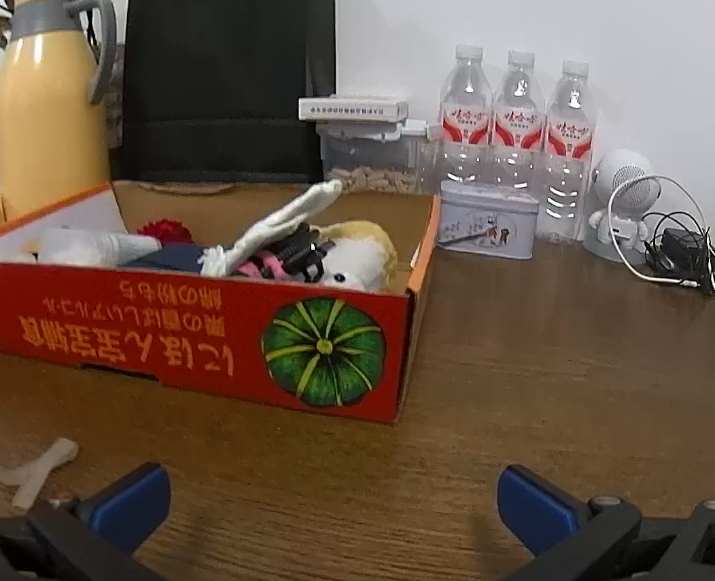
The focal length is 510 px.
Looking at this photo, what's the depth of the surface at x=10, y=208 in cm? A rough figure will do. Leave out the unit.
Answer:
46
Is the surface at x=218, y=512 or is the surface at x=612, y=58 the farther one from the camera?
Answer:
surface at x=612, y=58
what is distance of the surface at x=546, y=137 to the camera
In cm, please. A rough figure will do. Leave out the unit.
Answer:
54
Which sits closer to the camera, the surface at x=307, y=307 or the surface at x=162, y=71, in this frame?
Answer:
surface at x=307, y=307
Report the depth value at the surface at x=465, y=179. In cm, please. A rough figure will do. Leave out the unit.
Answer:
57
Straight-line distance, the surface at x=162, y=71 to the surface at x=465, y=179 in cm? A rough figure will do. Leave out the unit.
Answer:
39
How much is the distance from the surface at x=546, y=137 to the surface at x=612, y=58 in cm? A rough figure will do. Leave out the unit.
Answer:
15
